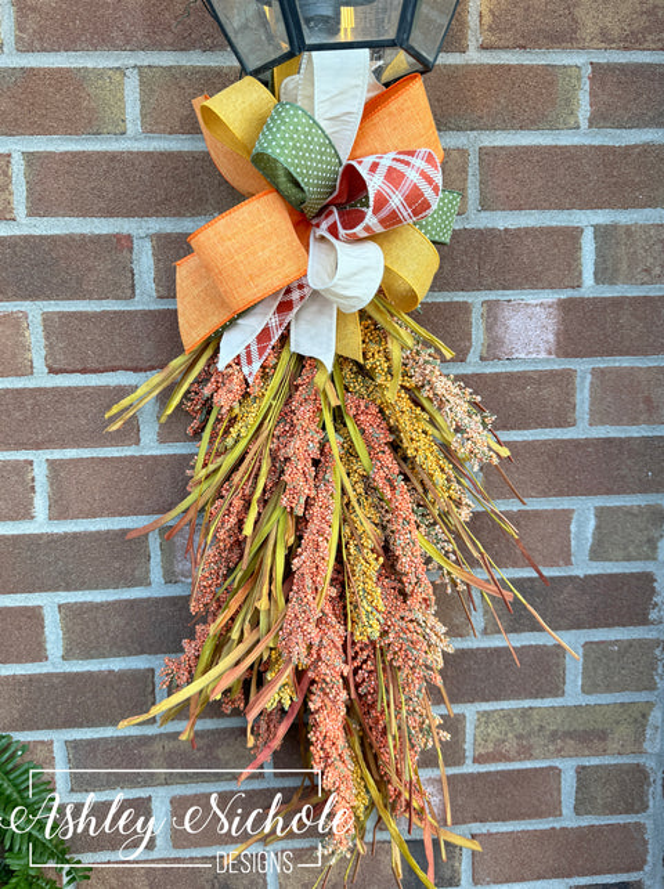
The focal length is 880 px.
In real life, the brick seen at [125, 184] is about 0.198 metres long.
In real life, the cream ribbon seen at [327, 255] is about 0.249 metres long.
In real life, the ribbon loop seen at [383, 194] is about 0.108 metres long.
A grasp on the cream ribbon seen at [327, 255] requires a jaw opening of about 0.053 metres.
Measured across, the decorative bow comes to 0.279 metres.
The estimated distance from the green polka dot ribbon seen at [298, 158] to the cream ribbon seen at [327, 255] is 0.086 metres.
Seen from the camera, the decorative bow lies at a depth of 0.734 metres.
Width-wise, the green polka dot ribbon seen at [298, 158] comes in at 0.059 metres.
